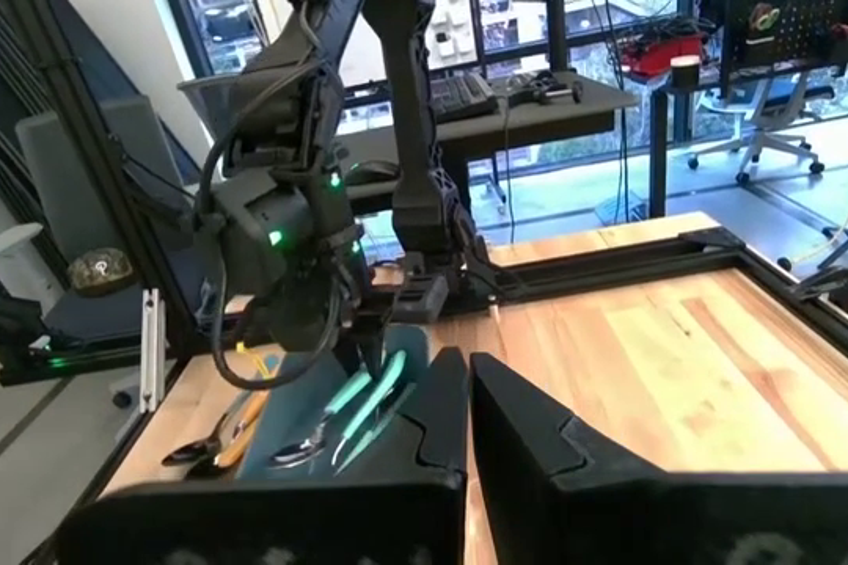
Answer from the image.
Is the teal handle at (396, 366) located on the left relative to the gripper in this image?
yes
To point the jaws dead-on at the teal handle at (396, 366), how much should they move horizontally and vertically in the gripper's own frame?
Move the gripper 4.4 centimeters to the left and 19.9 centimeters down.
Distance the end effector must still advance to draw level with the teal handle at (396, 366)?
34.6 centimeters along the approach axis.
